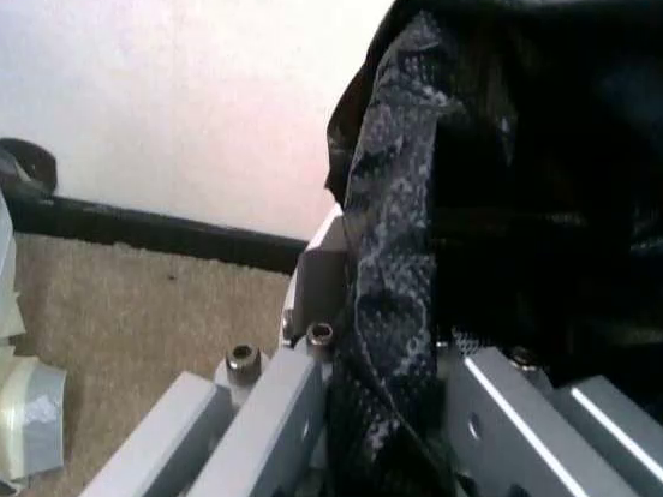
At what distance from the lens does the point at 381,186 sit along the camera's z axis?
0.096 meters

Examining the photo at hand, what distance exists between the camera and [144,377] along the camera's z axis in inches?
17.38

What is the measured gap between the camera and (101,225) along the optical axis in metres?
0.492

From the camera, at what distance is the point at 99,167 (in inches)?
17.82

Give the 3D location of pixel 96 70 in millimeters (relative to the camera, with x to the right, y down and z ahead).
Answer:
(-238, -136, 384)

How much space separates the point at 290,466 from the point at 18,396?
39.8cm

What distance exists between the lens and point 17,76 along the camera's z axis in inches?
14.99

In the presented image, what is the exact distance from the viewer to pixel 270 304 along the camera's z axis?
21.44 inches

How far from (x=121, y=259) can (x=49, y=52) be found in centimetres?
20.7

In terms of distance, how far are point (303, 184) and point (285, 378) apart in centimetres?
41.7

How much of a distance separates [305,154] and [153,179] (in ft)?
0.620

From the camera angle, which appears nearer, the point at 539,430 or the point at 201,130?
the point at 539,430

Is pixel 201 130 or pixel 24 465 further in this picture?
pixel 201 130

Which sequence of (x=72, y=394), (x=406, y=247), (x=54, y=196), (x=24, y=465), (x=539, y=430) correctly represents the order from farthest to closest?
(x=54, y=196) → (x=72, y=394) → (x=24, y=465) → (x=406, y=247) → (x=539, y=430)

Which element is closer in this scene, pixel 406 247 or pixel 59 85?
pixel 406 247

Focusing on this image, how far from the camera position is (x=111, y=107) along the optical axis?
16.08 inches

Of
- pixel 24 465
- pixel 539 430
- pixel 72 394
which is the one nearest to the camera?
pixel 539 430

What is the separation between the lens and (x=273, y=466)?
0.217 feet

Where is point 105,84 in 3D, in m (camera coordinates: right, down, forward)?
(-0.235, -0.128, 0.394)

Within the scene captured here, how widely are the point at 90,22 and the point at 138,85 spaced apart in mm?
59

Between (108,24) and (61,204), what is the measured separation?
8.05 inches

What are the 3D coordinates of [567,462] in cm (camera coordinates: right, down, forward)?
(3.7, 2.6, 6.3)

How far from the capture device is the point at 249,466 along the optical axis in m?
0.062
